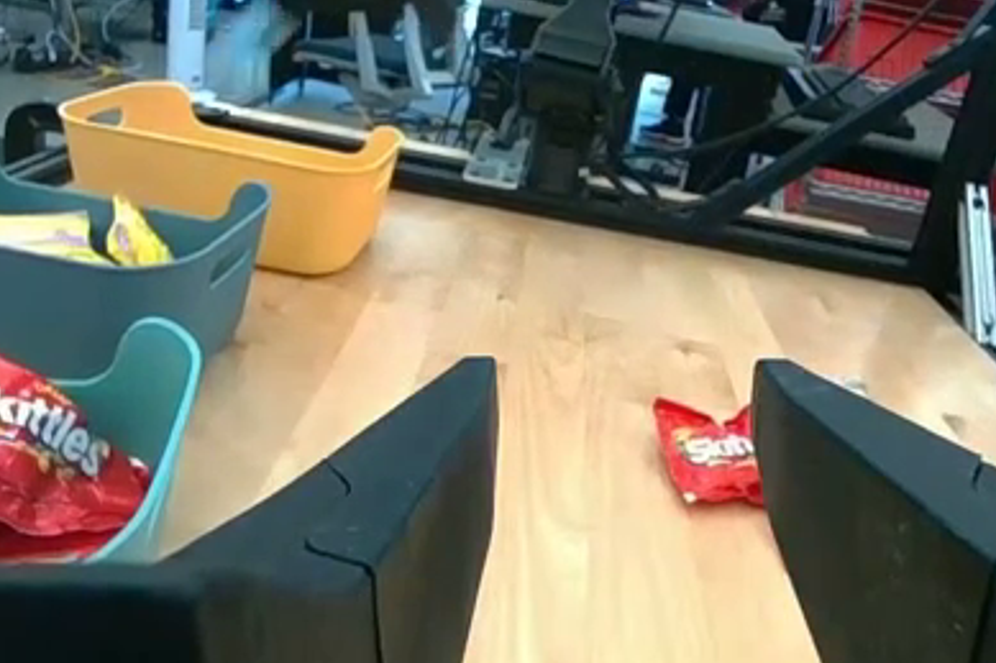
Which way do you tap the red candy packet near (707,454), left or right in this view, to close the gap between it and the yellow packet near (129,236)? Answer: left
On a mirror-reversed display of this view, which side of the yellow packet near (129,236) would the red candy packet near (707,454) show up on, right or left? Answer: left
